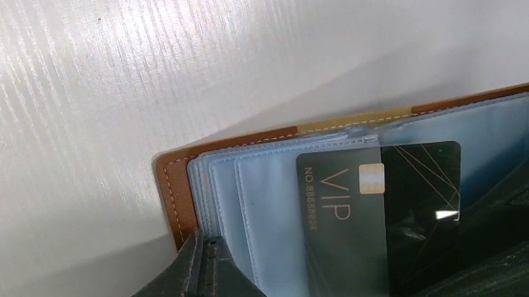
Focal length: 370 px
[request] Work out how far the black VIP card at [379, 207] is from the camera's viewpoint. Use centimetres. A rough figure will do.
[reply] About 13 centimetres.
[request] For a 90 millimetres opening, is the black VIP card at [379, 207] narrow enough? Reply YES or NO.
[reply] YES.
